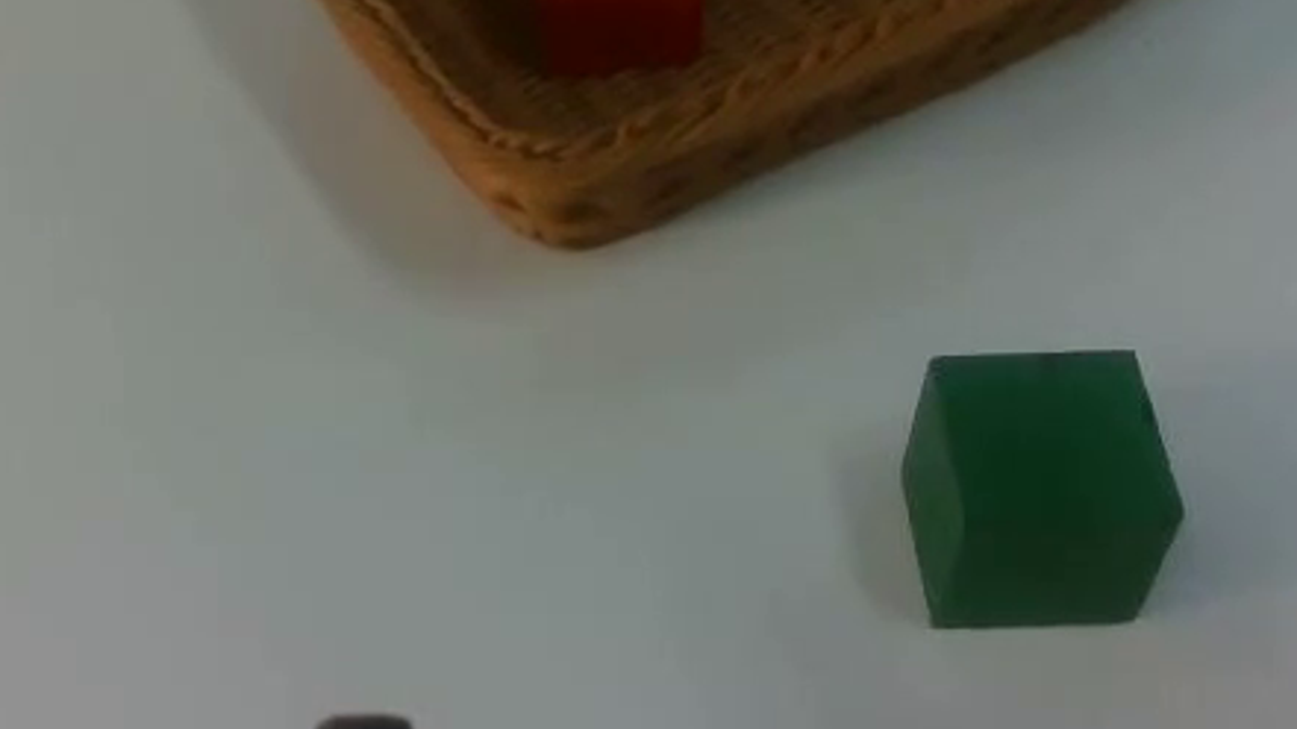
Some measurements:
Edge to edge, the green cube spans seven centimetres.
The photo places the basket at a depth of fifty-one centimetres.
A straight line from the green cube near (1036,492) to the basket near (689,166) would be fourteen centimetres long.
